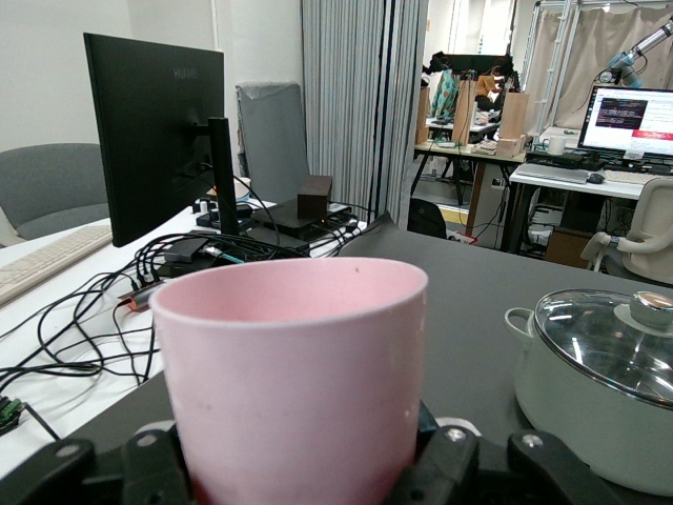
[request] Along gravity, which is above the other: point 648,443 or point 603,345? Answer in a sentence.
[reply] The one that's higher is point 603,345.
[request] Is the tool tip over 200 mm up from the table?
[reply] yes
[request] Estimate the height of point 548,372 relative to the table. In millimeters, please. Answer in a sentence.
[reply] Measured up from the table, point 548,372 is at 106 mm.
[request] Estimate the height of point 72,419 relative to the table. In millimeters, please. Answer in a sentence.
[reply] Point 72,419 is 0 mm above the table.
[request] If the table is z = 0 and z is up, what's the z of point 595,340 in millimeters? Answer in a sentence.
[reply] Point 595,340 is 149 mm above the table.
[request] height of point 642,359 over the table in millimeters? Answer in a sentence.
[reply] Measured up from the table, point 642,359 is at 153 mm.
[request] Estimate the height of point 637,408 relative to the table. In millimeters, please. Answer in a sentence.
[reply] Measured up from the table, point 637,408 is at 125 mm.
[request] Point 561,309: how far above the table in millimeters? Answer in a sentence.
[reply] Measured up from the table, point 561,309 is at 148 mm.
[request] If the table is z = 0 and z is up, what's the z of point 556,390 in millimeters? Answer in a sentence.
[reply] Relative to the table, the height of point 556,390 is 93 mm.
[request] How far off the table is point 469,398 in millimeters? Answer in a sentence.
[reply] Measured up from the table, point 469,398 is at 0 mm.
